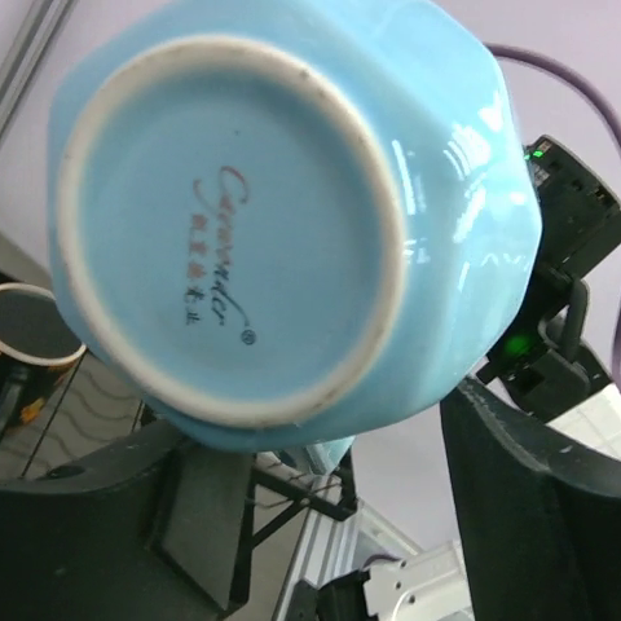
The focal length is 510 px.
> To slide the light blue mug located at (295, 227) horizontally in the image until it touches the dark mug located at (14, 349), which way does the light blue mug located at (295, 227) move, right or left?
left
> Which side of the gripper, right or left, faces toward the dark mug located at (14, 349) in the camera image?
left
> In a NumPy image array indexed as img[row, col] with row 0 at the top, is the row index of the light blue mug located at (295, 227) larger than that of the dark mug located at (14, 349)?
no
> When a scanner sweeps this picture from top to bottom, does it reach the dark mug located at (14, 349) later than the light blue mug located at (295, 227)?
yes
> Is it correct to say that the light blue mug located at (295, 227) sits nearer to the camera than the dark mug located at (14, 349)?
yes
